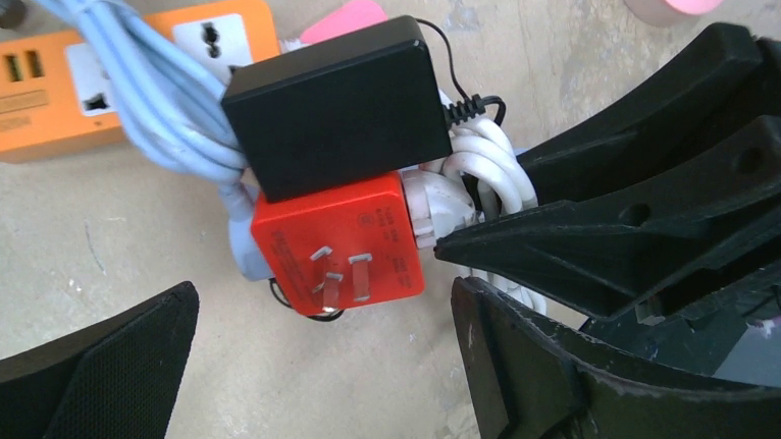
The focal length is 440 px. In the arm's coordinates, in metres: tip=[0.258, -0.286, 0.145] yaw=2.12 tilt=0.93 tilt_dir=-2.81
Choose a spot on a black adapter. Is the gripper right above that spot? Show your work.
Black adapter: pixel (334, 111)
Spot straight below the gripper: (315, 276)
Gap right in the picture ≈ -0.002 m
Gap up in the picture ≈ 0.056 m
Picture right, in the arm's axes = (cos(yaw), sin(yaw)) = (cos(2.12), sin(2.12)) = (-0.522, 0.853)
Picture up, in the arm's axes = (-sin(yaw), cos(yaw)) = (-0.853, -0.522)
Move = gap right · picture right + gap up · picture up = -0.002 · (-0.522, 0.853) + 0.056 · (-0.853, -0.522) = (-0.047, -0.031) m
Goal = tip + move = (0.258, -0.286) + (-0.047, -0.031) = (0.211, -0.317) m
Distance to move = √((-0.047)² + (-0.031)²) = 0.056 m
Lined up (within 0.02 m)? 0.056 ≥ 0.02, so no
